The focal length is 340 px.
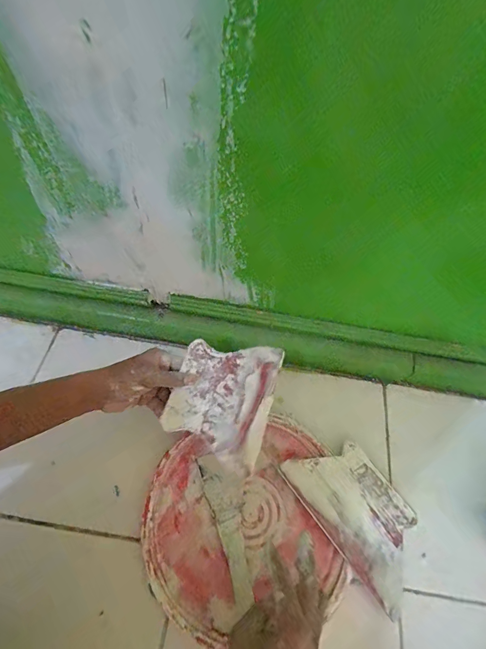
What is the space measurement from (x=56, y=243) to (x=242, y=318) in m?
0.302

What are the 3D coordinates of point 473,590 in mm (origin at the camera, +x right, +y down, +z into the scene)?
(315, 363, 467)

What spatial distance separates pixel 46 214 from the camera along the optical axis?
44.9 cm

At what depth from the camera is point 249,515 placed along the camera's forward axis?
478mm

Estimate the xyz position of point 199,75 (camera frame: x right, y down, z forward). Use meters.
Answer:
(-0.036, -0.206, 0.282)

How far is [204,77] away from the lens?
0.282 m

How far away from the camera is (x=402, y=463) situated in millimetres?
574

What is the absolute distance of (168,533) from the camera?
462 mm

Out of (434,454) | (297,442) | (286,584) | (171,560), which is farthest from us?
(434,454)

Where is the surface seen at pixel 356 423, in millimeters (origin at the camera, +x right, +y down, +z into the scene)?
(186, 161, 557)

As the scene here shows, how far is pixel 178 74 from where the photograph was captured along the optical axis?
0.933ft

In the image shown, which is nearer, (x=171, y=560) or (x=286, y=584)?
(x=286, y=584)

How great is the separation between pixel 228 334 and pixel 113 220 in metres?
0.260

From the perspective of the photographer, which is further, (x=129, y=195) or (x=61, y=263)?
(x=61, y=263)

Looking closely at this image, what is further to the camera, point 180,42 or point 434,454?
point 434,454

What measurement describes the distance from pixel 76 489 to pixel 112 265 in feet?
1.111

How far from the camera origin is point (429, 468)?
573 millimetres

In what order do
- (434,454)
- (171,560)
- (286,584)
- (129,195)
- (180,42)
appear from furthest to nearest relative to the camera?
1. (434,454)
2. (171,560)
3. (129,195)
4. (286,584)
5. (180,42)

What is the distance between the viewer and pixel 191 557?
456mm

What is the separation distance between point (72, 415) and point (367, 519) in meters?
0.422

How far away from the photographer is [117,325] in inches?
23.99

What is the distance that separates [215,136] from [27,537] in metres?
0.546

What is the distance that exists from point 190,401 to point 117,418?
150 millimetres
